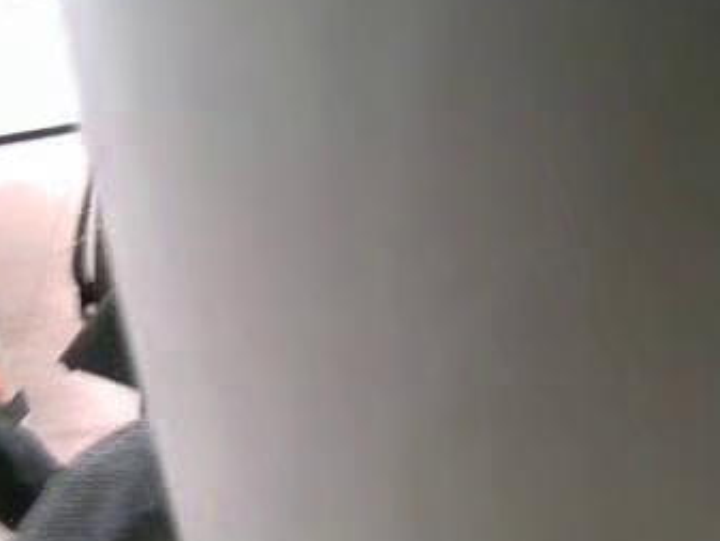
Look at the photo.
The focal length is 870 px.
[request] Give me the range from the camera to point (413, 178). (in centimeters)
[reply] 4.5 centimeters.
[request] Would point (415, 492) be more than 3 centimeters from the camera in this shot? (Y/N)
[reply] Y.
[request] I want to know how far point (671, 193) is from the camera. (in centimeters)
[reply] 4.3 centimeters.
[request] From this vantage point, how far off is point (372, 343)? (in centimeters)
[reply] 4.9 centimeters.
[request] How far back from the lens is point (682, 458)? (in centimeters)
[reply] 4.9 centimeters.
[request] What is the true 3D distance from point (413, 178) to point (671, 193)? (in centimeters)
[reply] 1.3 centimeters.
